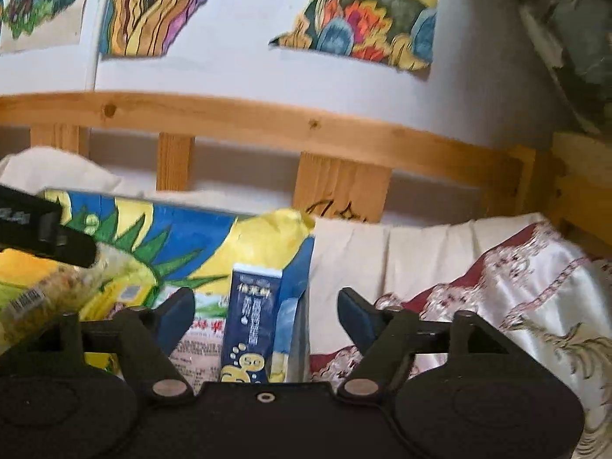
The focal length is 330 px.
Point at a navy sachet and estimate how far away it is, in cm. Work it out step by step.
Pixel: (252, 327)
Edges: (226, 323), (274, 329)
Span in pixels = √((274 − 226)² + (329 − 323)²) = 48 px
Real span ≈ 3.6 cm
Distance = focal length × real span ÷ span in pixels = 330 × 3.6 ÷ 48 = 24.8 cm
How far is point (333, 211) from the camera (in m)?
0.411
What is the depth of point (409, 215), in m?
0.417
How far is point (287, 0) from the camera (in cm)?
39.9
